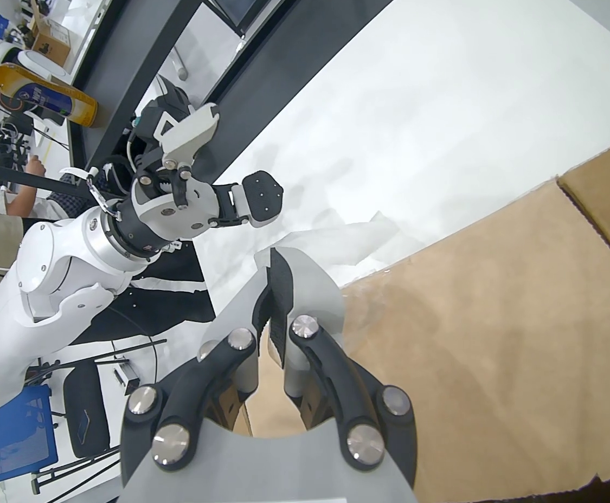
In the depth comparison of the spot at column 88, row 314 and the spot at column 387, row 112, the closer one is the spot at column 88, row 314.
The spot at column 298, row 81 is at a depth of 667 mm.
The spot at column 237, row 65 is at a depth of 787 mm.
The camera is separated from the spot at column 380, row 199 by 329 mm.
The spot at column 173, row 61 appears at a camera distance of 1558 mm.
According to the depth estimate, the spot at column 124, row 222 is 224 mm from the camera.
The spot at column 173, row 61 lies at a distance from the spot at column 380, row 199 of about 1927 mm.
